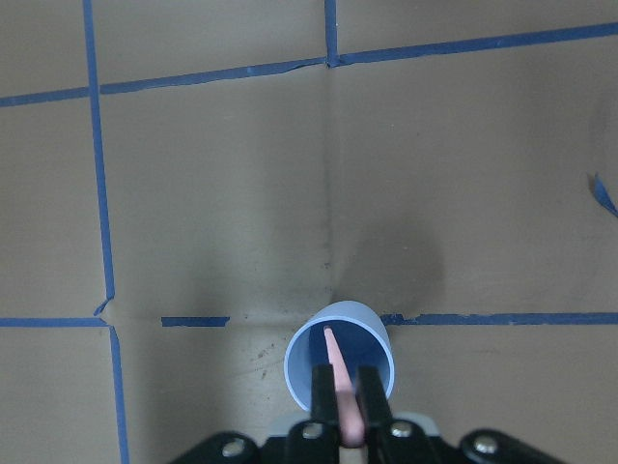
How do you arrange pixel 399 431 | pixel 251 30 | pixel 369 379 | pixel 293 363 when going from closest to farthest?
pixel 399 431 < pixel 369 379 < pixel 293 363 < pixel 251 30

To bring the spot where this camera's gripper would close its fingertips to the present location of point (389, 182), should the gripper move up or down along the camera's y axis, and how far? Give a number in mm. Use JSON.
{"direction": "up", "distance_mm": 102}

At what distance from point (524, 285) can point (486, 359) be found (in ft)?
0.24

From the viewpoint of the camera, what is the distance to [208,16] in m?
0.42

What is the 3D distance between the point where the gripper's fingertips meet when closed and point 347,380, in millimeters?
6

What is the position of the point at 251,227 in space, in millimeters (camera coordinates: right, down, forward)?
(-61, -1, 430)

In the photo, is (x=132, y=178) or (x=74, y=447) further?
(x=74, y=447)

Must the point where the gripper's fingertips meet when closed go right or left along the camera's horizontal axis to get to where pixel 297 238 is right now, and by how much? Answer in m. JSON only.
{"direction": "left", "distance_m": 0.027}

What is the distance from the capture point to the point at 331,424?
118 millimetres

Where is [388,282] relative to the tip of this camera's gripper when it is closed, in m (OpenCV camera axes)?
(0.057, -0.011, 0.248)

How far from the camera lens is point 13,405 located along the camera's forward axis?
500 millimetres

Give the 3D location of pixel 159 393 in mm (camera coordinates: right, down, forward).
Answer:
(-161, 171, 462)

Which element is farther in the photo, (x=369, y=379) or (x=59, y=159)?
(x=59, y=159)

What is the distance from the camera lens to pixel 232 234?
17.10 inches

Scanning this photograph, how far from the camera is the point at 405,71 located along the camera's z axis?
392 mm

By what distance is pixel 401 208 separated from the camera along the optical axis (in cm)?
40.1

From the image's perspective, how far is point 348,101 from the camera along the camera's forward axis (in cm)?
40.3

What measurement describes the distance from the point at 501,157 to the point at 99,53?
0.40 m

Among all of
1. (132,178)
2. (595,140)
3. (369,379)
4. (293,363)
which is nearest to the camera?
(369,379)

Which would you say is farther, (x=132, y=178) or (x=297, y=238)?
(x=132, y=178)

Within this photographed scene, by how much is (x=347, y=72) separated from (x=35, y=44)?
32.9cm

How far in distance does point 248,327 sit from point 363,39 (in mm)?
289

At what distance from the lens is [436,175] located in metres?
0.39

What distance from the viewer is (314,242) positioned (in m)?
0.42

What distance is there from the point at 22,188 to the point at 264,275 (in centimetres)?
28.2

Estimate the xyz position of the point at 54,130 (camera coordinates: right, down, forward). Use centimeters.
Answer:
(-27.1, -10.3, 46.4)

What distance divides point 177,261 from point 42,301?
0.546ft
